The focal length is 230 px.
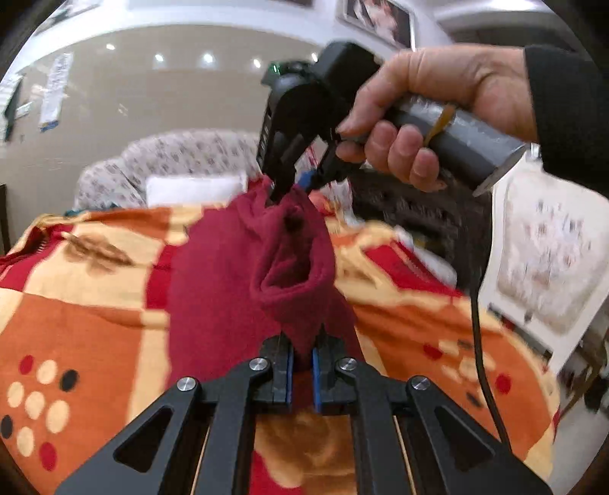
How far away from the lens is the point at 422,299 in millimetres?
388

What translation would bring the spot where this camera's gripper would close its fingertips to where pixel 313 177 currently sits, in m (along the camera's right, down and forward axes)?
(0.011, -0.117, 0.104)

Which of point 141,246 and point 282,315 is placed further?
point 141,246

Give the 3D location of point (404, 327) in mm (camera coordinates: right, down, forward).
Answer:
(143, 100, 297)

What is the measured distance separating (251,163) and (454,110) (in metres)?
0.961

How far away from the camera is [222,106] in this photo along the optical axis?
1.019 meters

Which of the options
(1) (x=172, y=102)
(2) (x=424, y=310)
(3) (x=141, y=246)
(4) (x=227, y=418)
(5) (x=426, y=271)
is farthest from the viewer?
(1) (x=172, y=102)

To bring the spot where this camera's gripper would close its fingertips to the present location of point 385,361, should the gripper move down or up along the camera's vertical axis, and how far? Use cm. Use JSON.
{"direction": "down", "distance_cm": 8.5}

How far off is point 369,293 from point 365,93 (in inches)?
11.74

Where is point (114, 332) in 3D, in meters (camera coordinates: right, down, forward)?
(-0.214, 0.086, 0.191)

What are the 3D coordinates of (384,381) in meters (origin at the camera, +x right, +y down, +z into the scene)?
(0.028, 0.044, 0.070)

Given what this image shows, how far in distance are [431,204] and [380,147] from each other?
0.942 meters

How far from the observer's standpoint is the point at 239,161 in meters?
0.907

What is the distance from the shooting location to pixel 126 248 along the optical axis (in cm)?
36.8

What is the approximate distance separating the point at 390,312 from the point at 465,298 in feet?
0.704

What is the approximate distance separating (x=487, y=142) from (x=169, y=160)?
1.006m

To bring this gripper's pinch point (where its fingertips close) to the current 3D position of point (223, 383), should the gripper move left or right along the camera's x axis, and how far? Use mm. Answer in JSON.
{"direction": "left", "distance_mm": 27}

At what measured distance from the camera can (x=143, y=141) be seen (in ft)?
2.445

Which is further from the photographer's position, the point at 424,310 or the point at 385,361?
the point at 424,310

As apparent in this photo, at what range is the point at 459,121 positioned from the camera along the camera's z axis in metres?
0.075

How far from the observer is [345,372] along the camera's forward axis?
7.6cm

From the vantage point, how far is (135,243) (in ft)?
1.308

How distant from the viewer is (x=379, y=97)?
102 millimetres

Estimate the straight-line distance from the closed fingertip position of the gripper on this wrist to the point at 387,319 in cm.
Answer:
22.1

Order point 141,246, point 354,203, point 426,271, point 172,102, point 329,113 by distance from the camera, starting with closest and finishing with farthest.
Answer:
point 329,113 < point 141,246 < point 426,271 < point 172,102 < point 354,203

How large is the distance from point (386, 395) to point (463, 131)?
0.364ft

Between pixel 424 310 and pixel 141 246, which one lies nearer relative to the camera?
pixel 424 310
